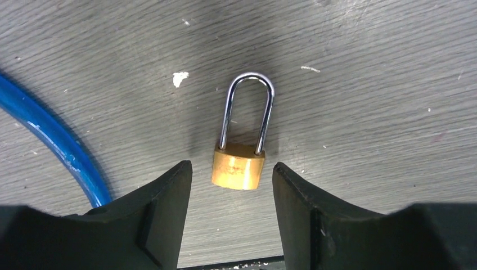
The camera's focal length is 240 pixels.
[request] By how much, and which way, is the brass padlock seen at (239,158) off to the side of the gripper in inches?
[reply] 0.2 inches to the right
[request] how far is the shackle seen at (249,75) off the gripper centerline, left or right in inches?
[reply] 0.4 inches to the right
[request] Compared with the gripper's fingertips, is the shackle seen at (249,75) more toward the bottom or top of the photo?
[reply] top
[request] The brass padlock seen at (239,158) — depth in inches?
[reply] 5.4 inches
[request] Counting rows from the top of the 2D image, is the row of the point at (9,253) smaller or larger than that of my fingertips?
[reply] larger
